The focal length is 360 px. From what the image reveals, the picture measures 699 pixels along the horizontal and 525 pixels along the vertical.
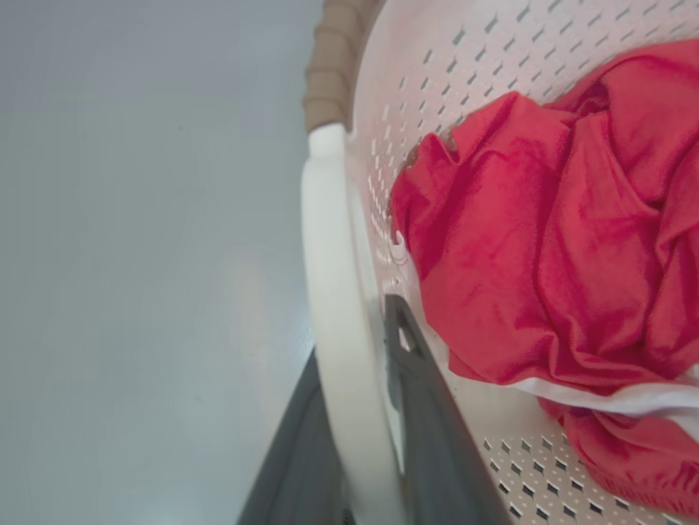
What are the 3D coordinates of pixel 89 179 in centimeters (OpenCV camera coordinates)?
(-15.6, -5.0, 22.0)

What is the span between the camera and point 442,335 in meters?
0.191

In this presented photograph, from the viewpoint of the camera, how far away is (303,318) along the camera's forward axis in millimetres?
220

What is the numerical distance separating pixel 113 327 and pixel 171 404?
0.059 metres

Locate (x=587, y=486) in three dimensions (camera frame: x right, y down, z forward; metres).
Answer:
(0.112, 0.106, 0.158)

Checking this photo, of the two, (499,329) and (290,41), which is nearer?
(499,329)

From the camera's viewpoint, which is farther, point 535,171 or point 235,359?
point 235,359

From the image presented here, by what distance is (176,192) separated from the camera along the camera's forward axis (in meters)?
0.219

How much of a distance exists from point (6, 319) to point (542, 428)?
0.333m

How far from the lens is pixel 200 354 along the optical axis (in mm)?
225

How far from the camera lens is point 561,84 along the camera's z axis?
16.6 cm

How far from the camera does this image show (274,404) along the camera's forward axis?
0.225 meters

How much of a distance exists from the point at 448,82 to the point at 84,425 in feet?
0.944

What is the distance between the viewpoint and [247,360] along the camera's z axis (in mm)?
224

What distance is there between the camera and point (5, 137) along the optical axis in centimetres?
22.0

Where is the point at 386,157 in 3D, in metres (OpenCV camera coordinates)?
(0.016, -0.046, 0.152)

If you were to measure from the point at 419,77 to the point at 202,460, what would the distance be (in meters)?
0.248

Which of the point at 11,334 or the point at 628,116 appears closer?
the point at 628,116

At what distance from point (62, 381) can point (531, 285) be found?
0.285 metres

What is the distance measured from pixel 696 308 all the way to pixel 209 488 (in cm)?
27.9

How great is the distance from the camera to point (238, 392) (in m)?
0.225
